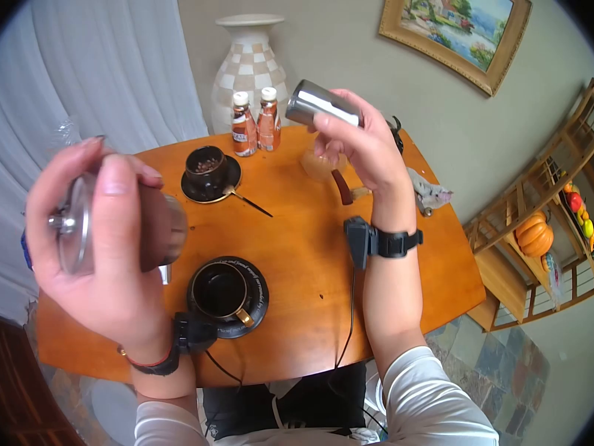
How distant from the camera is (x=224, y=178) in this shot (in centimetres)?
47.7

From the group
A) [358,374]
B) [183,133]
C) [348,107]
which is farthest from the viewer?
[183,133]

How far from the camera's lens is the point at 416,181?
531mm

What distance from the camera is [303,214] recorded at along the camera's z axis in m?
0.480

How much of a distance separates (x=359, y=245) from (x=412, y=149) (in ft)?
1.647

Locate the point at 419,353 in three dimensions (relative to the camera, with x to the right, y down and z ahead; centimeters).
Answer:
(16.7, 17.5, 24.0)

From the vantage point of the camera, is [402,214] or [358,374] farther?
[358,374]

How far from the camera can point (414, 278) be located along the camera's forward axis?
28.3cm

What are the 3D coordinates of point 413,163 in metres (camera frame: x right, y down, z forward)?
(0.341, -0.177, 0.591)

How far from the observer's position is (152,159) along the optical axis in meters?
0.501

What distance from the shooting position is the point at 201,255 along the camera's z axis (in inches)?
16.42

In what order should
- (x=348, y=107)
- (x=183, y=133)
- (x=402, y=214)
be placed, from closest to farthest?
1. (x=348, y=107)
2. (x=402, y=214)
3. (x=183, y=133)

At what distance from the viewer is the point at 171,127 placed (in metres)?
1.256

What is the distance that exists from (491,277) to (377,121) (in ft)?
3.762

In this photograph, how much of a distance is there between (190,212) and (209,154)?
6.00 inches

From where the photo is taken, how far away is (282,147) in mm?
556

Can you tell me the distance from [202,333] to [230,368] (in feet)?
0.638

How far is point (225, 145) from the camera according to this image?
22.16 inches

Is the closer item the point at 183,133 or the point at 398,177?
the point at 398,177

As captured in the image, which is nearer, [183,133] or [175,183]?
[175,183]

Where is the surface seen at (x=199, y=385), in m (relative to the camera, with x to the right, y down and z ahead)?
(-0.167, 0.279, 0.294)

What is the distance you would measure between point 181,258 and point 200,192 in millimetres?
151

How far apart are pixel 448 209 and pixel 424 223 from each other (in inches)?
4.50
